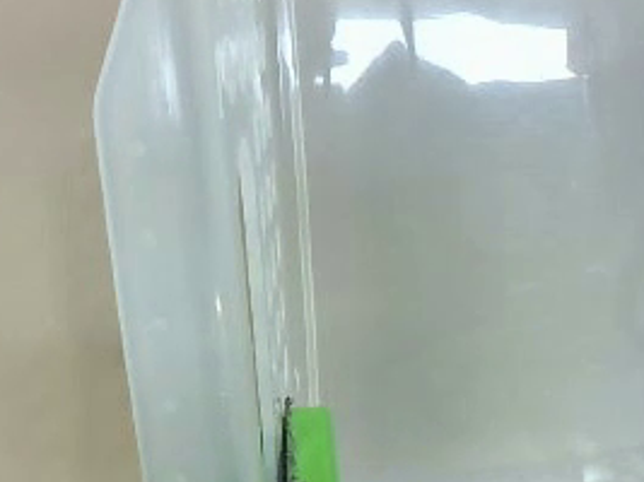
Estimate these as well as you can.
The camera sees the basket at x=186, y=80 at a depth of 8 centimeters.
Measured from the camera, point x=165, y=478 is 9 centimeters away.
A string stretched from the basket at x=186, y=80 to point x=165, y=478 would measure 4 centimeters.
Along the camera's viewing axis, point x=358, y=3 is 16 centimeters out.
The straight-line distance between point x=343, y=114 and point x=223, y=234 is 8 centimeters.
